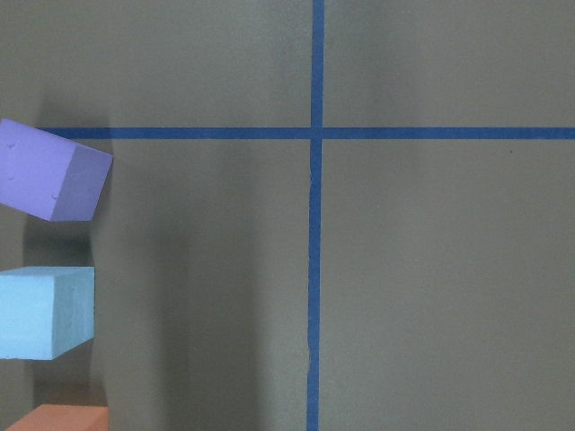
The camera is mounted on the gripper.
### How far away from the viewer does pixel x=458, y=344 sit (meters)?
Looks like 0.351 m.

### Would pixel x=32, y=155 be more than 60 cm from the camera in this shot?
nope

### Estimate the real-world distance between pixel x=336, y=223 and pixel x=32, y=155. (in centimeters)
~24.1 cm

